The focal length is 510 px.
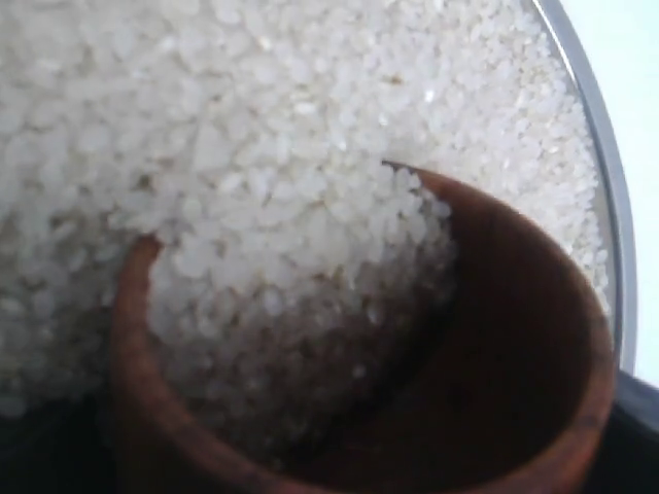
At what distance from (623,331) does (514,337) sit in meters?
0.078

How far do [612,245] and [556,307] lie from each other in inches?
2.99

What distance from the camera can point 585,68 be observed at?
144 mm

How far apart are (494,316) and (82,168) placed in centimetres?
8.0

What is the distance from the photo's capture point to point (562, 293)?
89 millimetres

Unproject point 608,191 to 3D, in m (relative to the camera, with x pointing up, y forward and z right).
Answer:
(0.010, 0.150, 0.082)

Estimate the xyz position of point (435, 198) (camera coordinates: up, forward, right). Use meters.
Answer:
(0.006, 0.108, 0.023)

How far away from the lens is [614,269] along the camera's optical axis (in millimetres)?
152

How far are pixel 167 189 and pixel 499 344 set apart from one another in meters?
0.070

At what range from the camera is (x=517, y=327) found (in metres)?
0.098

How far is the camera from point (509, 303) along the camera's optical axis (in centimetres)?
10.0

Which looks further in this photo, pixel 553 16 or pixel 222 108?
pixel 553 16

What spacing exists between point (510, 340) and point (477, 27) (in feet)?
0.254

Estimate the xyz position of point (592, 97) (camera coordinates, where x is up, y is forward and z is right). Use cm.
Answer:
(3.7, 14.6, 7.5)

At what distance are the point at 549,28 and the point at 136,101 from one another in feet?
0.362

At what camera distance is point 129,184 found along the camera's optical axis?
3.35 inches

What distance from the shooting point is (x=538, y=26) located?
13.7 cm

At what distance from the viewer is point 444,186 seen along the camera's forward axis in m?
0.108

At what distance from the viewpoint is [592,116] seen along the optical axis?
0.480 ft
